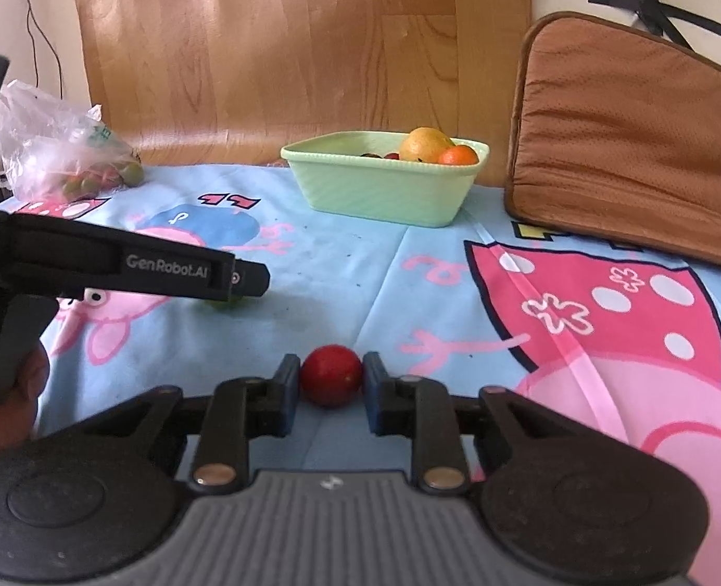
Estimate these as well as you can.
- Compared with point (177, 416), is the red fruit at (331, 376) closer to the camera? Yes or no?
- No
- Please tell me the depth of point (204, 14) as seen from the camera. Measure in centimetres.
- 41 cm
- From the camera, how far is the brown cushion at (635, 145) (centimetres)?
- 35 cm
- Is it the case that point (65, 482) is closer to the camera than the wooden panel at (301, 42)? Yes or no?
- Yes
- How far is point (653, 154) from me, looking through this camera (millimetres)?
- 344 mm
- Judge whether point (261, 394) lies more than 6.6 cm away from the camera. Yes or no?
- Yes
